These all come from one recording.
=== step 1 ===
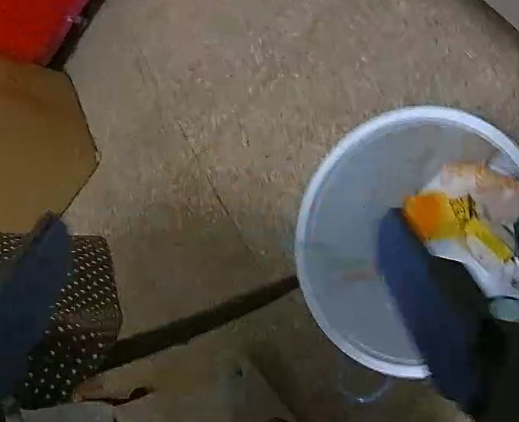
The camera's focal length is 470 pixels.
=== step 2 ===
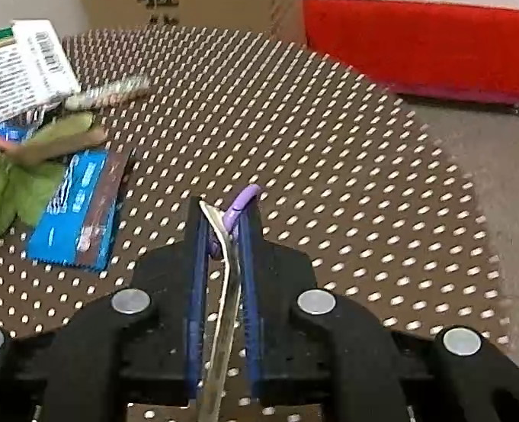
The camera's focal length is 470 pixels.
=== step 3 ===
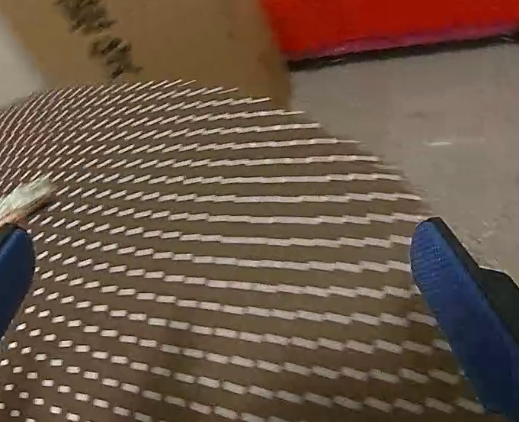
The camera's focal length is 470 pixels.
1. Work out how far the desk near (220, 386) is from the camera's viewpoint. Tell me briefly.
Roughly 19.7 centimetres.
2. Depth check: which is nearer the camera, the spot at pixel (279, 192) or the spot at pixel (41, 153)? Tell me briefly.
Closer: the spot at pixel (279, 192)
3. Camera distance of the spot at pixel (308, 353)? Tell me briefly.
It's about 19.4 centimetres away.
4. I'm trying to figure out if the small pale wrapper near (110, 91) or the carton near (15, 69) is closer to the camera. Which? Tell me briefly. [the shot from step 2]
The carton, by the look of it.
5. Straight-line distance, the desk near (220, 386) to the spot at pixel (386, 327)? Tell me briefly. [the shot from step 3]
Roughly 7.4 centimetres.
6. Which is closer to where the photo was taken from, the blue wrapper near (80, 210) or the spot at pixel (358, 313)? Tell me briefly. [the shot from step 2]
the spot at pixel (358, 313)
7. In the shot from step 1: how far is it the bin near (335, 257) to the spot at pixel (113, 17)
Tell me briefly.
Best guess: 98.6 centimetres.
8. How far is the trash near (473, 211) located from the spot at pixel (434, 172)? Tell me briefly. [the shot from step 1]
It's about 7.7 centimetres.
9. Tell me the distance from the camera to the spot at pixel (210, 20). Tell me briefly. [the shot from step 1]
Its depth is about 94.3 centimetres.
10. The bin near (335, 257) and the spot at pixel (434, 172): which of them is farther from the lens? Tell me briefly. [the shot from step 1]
The spot at pixel (434, 172) is more distant.
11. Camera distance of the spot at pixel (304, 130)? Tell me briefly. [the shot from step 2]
It's 31.7 centimetres away.
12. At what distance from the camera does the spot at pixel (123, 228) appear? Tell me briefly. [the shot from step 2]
The spot at pixel (123, 228) sits about 27.9 centimetres away.
